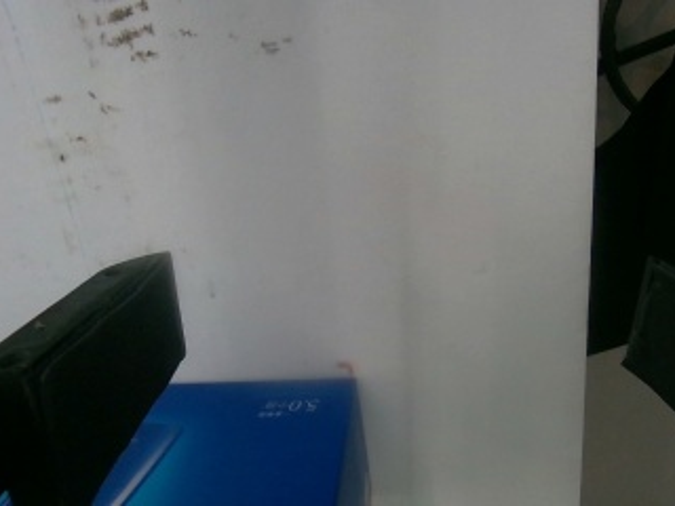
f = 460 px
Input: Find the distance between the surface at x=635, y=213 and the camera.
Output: 36.6 centimetres
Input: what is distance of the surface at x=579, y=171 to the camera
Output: 23.4 centimetres
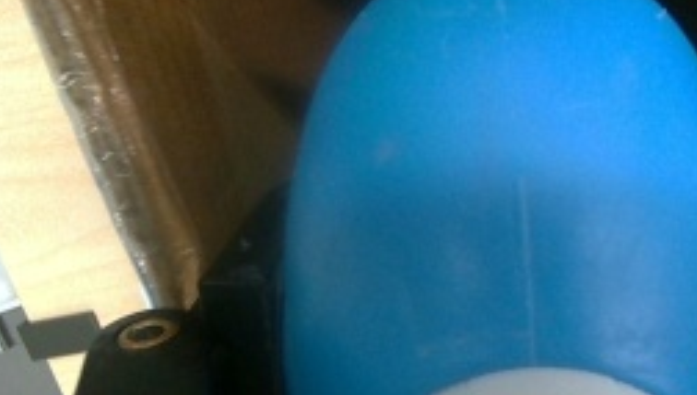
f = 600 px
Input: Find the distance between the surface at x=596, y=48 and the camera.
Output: 6.9 centimetres
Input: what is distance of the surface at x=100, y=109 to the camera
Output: 7.5 centimetres
